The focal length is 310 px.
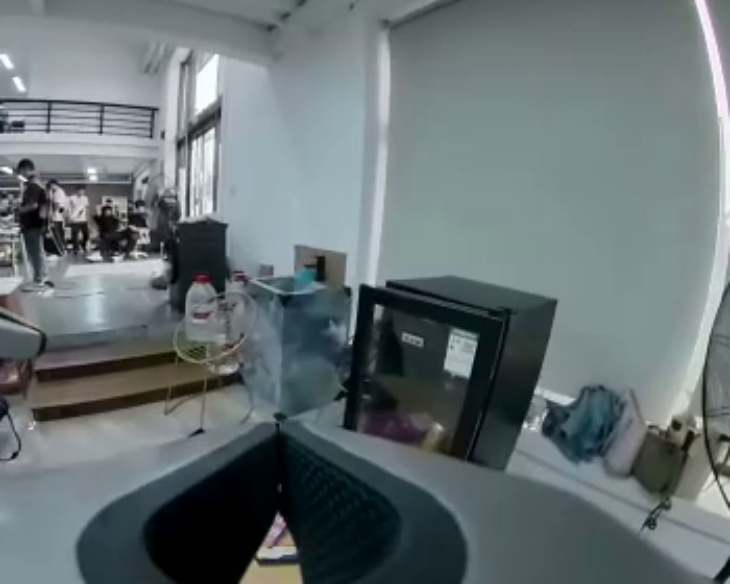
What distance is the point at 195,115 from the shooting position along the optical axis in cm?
438.0

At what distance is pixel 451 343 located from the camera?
2.427ft

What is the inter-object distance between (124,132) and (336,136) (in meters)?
5.90

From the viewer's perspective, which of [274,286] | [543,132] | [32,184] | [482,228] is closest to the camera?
[543,132]

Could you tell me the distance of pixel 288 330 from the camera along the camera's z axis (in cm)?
171.2

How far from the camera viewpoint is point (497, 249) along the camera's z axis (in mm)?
1583

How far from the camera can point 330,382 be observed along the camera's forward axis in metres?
2.05

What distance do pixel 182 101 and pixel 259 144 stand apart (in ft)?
13.52

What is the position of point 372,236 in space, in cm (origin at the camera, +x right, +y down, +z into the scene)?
(5.2, -34.9, 201.7)

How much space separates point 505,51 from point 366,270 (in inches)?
57.21

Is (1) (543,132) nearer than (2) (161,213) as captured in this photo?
Yes

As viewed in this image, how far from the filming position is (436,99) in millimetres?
1640

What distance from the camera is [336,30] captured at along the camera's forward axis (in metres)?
1.78

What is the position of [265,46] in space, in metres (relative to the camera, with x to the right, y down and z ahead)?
(-0.741, -2.109, 2.162)

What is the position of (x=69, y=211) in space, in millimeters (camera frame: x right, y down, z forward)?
(-5242, -1423, 3986)

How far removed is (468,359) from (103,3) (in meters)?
2.86

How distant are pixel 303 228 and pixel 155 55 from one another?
226.13 inches

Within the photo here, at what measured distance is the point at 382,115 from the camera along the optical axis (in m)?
1.87

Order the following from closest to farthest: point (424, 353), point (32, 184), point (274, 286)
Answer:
1. point (424, 353)
2. point (274, 286)
3. point (32, 184)

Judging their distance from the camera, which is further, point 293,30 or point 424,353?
point 293,30

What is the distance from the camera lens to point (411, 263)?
1931mm

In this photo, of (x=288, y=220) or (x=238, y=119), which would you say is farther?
(x=238, y=119)

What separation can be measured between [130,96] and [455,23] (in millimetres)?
6647
